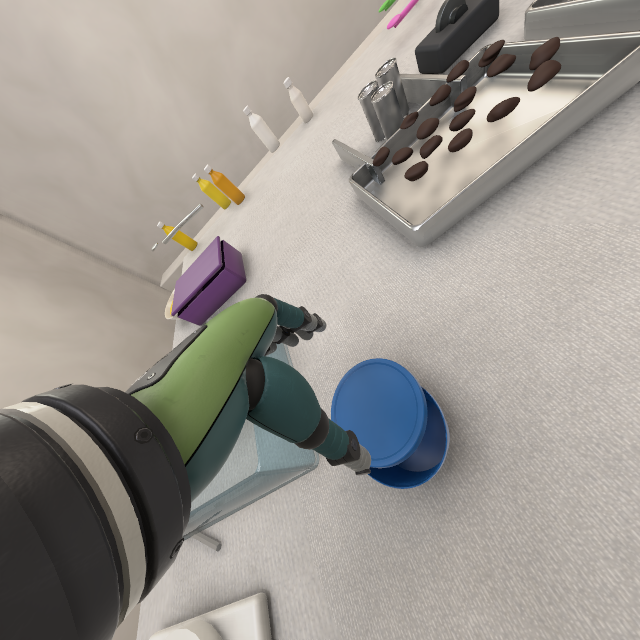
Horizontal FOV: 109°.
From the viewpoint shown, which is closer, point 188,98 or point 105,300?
point 188,98

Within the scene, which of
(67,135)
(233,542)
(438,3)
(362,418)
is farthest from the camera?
(67,135)

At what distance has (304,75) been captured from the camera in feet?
4.87

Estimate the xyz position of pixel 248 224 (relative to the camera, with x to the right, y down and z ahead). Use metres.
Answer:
(-0.253, -0.338, 0.801)

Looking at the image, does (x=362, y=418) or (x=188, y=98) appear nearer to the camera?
(x=362, y=418)

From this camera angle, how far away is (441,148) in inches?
15.81

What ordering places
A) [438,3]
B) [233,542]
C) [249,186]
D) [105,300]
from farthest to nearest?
[105,300], [249,186], [438,3], [233,542]

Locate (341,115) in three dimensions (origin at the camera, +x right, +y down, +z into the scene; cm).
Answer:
(6.7, -64.2, 71.1)

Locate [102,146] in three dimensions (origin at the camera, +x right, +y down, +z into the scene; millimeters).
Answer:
(-1366, -1090, 1422)

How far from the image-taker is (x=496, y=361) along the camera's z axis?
9.49 inches

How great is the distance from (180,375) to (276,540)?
35.6 cm

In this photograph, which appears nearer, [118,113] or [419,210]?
[419,210]

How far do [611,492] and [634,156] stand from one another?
33.4cm

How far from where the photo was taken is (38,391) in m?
1.13

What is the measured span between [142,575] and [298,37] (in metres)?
2.19

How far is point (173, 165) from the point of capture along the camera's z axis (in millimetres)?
1593

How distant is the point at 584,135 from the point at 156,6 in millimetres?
1980

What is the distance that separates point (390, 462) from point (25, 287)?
2.18 metres

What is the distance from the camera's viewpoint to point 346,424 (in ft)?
0.79

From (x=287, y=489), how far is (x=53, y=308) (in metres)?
1.95

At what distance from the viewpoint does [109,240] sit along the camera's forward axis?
70.33 inches

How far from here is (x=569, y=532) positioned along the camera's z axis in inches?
6.84

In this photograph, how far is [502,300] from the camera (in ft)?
0.85
